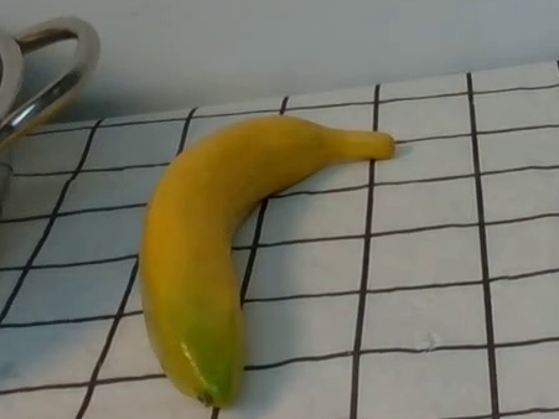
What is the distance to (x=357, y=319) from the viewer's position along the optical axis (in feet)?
1.360

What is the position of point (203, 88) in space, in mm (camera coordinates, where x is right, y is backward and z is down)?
(-38, -594, -63)

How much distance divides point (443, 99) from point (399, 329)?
7.11 inches

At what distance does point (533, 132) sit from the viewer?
0.507m

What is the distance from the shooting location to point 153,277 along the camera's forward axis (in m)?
0.410

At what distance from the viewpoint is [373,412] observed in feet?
1.216

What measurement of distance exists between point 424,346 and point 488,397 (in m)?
0.037

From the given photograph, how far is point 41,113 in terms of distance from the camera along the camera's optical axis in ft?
1.496

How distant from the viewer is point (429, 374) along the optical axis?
1.249 ft

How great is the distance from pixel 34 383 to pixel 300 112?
20.7cm

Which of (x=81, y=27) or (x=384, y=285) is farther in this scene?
(x=81, y=27)

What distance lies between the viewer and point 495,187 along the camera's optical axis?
0.473 m

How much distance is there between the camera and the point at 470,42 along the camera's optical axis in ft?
1.861

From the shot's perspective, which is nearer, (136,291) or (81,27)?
(136,291)

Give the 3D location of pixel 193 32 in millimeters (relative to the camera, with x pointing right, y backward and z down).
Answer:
(-42, -575, -89)

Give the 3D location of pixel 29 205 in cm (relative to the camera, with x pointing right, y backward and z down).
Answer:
(-11.1, -53.1, -0.2)

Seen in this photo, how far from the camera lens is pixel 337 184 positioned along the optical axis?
49.8 cm

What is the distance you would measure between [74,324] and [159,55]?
0.185 metres

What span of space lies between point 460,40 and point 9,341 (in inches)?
10.46

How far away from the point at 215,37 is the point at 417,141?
0.406 ft
